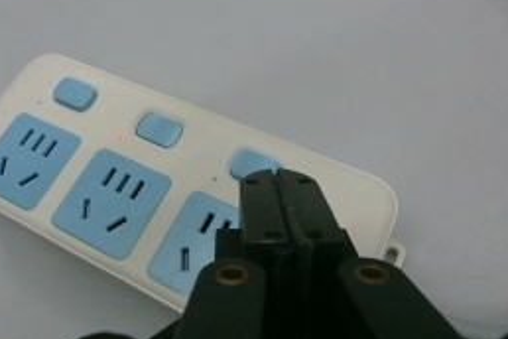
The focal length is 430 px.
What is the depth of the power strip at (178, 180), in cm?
16.1
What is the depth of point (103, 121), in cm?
17.1
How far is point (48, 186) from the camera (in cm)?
16.1
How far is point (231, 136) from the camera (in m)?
0.161
